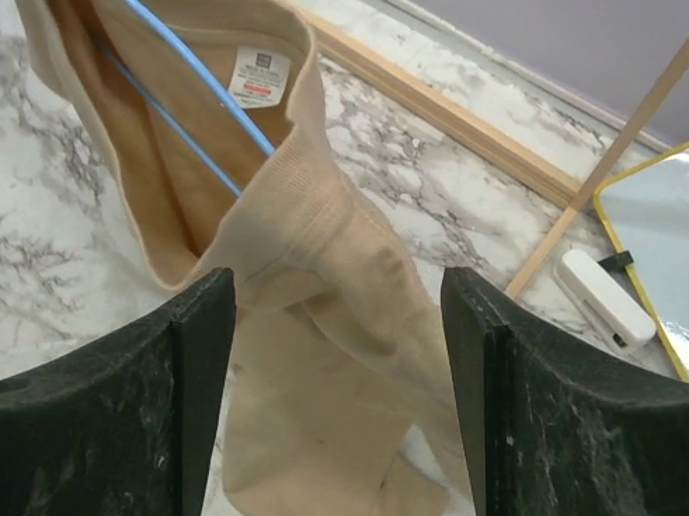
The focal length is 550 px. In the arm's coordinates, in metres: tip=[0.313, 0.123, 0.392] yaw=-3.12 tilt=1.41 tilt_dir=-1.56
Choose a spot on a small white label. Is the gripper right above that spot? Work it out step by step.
Small white label: at (260, 75)
Spot straight below the gripper: (344, 444)
Error right in the picture ≈ -0.035 m
Error up in the picture ≈ 0.109 m
Picture right, in the arm's axes = (cos(yaw), sin(yaw)) = (cos(-3.12), sin(-3.12)) = (-1.000, -0.022)
Picture up, in the arm's axes = (-sin(yaw), cos(yaw)) = (0.022, -1.000)
Move = error right * picture right + error up * picture up = -0.035 * (-1.000, -0.022) + 0.109 * (0.022, -1.000) = (0.037, -0.108) m
Target = tip + move = (0.313, 0.123) + (0.037, -0.108) = (0.350, 0.015) m
Distance to move = sqrt(0.037^2 + (-0.108)^2) = 0.114 m
Lined up (within 0.02 m)? 0.114 >= 0.02, so no
